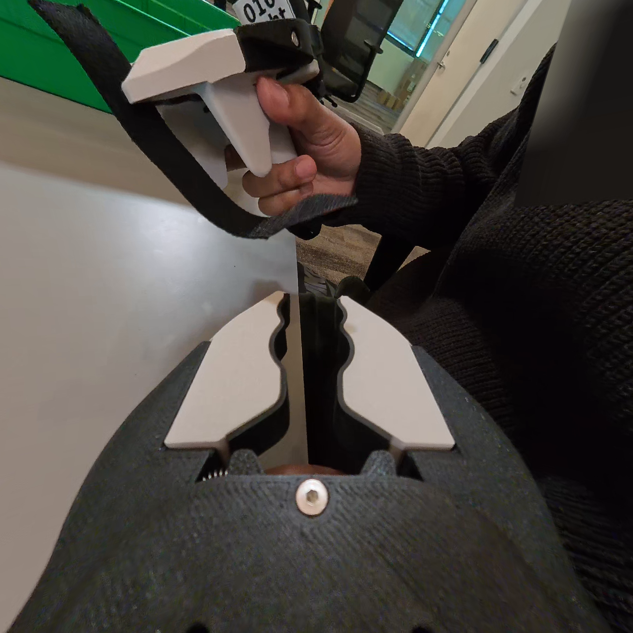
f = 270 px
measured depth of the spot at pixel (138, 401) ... 0.156 meters.
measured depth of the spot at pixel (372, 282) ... 0.454 meters.
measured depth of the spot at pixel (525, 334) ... 0.153 meters.
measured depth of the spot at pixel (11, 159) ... 0.216 meters.
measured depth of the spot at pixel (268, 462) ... 0.166 meters.
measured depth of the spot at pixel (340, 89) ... 2.011 meters.
